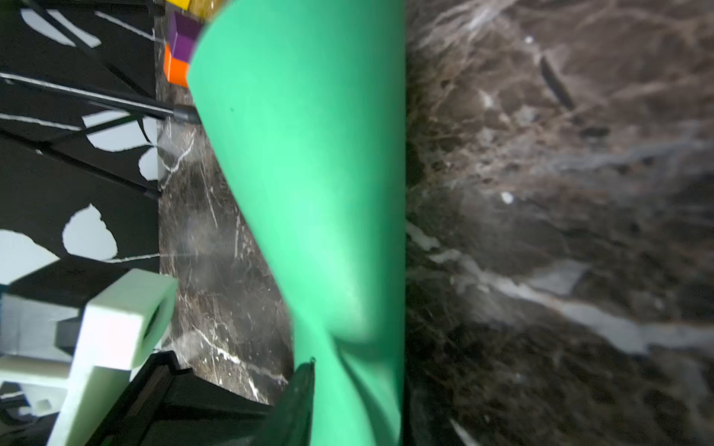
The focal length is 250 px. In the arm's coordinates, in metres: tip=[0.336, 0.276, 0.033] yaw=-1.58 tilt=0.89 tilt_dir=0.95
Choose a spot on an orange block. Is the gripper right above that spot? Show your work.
Orange block: at (174, 67)
Where the gripper would land: (353, 371)
Gap right in the picture ≈ -0.257 m
Gap up in the picture ≈ 0.211 m
Picture right, in the arm's axes = (cos(yaw), sin(yaw)) = (cos(-1.58), sin(-1.58)) = (-0.009, -1.000)
Picture up, in the arm's axes = (-sin(yaw), cos(yaw)) = (1.000, -0.009)
Move = gap right * picture right + gap up * picture up = -0.257 * (-0.009, -1.000) + 0.211 * (1.000, -0.009) = (0.213, 0.255) m
Target = tip + move = (0.336, 0.276) + (0.213, 0.255) = (0.549, 0.531) m
Distance to move = sqrt(0.213^2 + 0.255^2) = 0.332 m
Lined up (within 0.02 m)? 0.332 >= 0.02, so no
